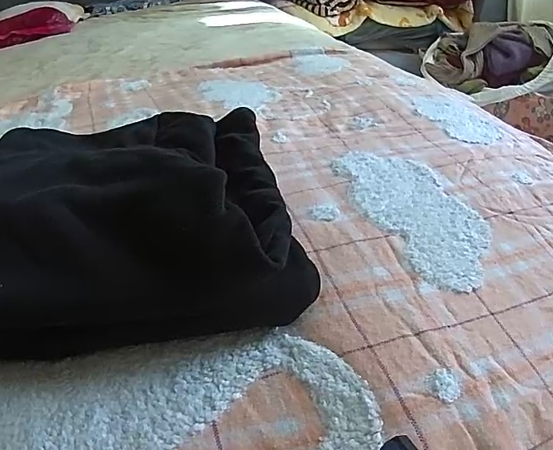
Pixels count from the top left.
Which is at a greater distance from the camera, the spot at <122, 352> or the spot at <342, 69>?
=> spot at <342, 69>
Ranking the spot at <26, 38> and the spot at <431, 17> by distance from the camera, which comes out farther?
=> spot at <431, 17>
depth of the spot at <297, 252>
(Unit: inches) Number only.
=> 9.1
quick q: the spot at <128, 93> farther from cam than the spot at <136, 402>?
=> yes
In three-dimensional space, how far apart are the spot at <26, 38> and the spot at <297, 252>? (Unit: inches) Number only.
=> 59.9
